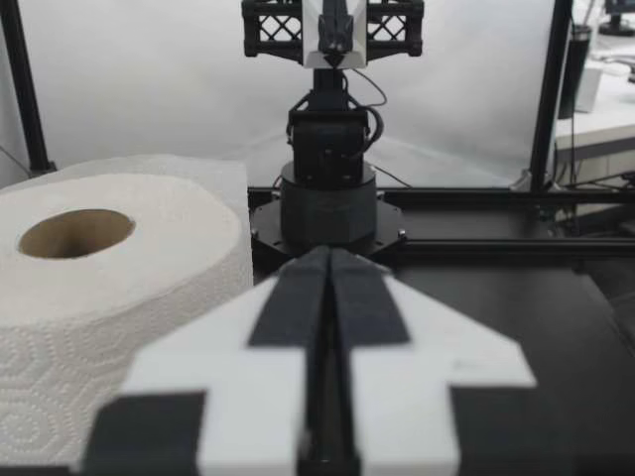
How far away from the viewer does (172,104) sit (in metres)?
0.78

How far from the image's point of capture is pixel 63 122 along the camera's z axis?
2.544 ft

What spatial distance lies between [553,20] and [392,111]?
212mm

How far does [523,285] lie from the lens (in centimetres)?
59.1

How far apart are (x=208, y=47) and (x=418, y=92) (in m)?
0.26

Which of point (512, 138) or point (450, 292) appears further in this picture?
point (512, 138)

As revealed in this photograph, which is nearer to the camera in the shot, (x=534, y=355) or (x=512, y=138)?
(x=534, y=355)

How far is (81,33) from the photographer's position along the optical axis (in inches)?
28.93

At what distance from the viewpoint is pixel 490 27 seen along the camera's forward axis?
0.74 meters

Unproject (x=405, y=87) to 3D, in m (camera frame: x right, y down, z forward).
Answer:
(0.084, -0.182, 0.782)

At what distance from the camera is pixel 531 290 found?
0.58 metres

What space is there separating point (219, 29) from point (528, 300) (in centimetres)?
46.8

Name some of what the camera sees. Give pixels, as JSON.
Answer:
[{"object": "roll", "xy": [110, 288]}]

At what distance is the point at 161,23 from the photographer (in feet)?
2.43

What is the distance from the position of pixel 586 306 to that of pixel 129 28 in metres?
0.58

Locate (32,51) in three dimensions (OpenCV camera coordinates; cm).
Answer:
(-35.2, -21.2, 72.9)

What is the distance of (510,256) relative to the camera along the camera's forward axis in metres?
0.64
